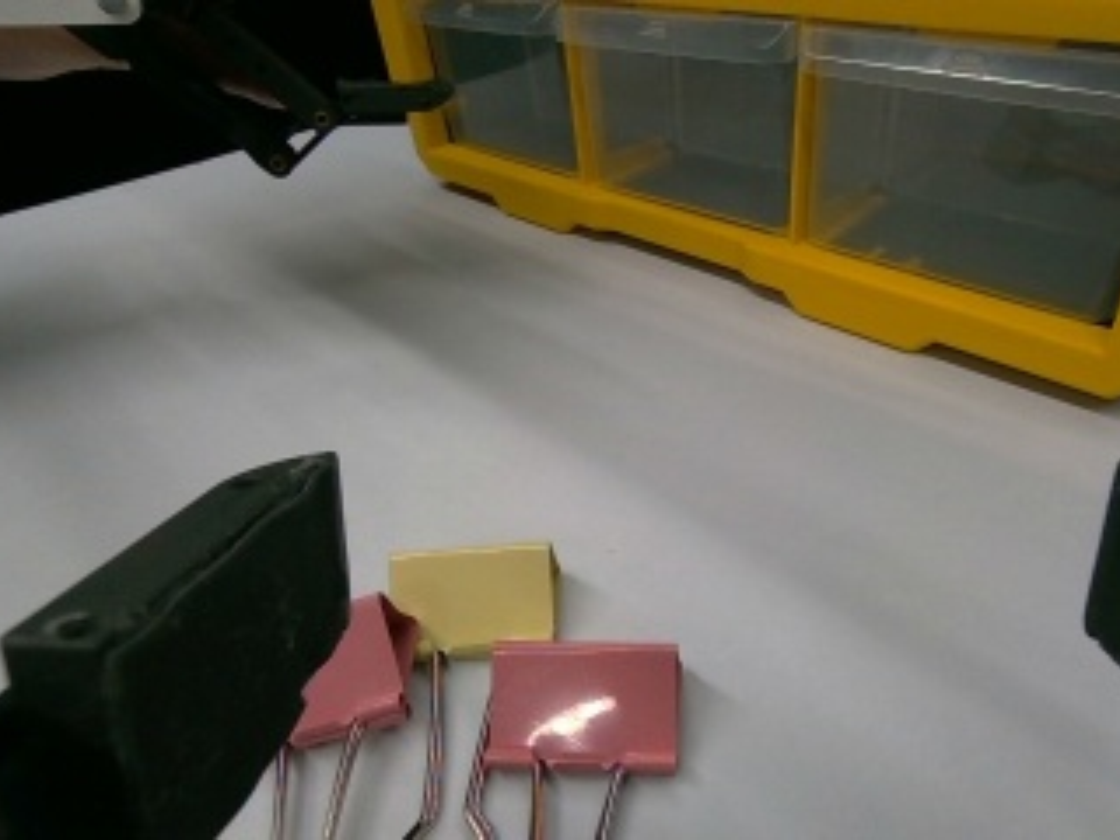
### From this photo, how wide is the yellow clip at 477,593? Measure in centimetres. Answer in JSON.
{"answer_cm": 2.6}

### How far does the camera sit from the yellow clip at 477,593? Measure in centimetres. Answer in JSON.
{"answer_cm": 19.0}

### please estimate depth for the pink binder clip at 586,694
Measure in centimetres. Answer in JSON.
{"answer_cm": 16.7}

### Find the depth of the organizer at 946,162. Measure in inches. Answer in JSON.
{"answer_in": 9.9}

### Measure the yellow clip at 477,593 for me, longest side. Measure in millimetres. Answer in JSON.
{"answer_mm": 38}

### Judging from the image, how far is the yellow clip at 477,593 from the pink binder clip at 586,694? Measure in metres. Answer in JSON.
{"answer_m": 0.041}

